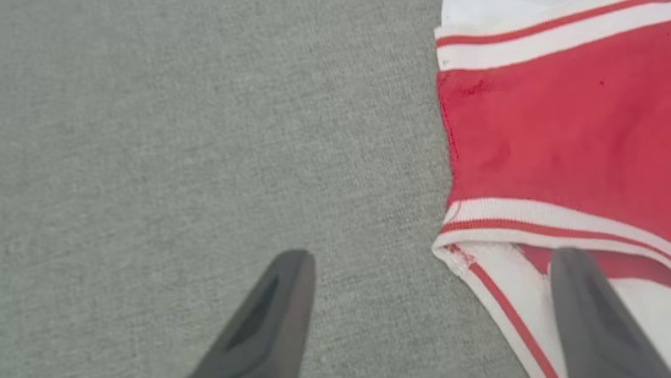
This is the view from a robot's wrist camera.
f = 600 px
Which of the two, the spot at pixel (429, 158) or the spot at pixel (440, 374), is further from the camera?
The spot at pixel (429, 158).

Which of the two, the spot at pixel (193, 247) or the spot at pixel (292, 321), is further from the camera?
The spot at pixel (193, 247).

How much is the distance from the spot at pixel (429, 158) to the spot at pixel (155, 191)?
10.5 cm.

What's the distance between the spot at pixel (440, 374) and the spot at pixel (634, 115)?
12.5 cm.

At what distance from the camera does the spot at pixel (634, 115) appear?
21.6 cm.

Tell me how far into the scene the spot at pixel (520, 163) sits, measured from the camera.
21.3 cm.

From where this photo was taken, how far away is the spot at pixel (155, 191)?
24.5 cm.

